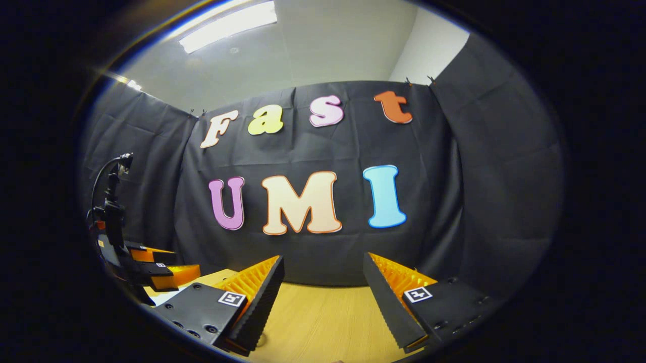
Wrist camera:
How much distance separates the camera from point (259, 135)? Approx. 84.5cm.
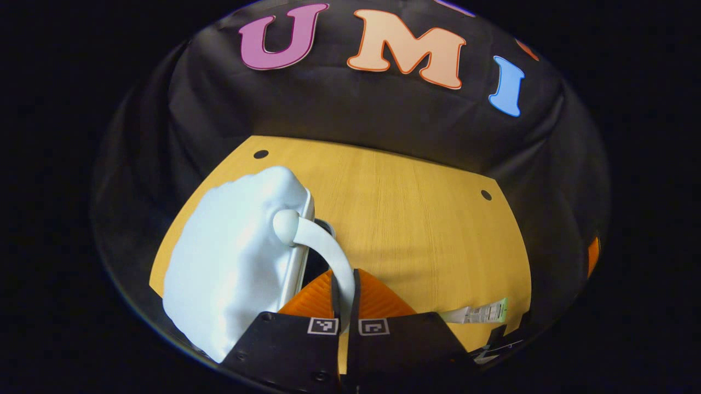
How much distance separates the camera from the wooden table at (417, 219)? Approx. 42.5cm.
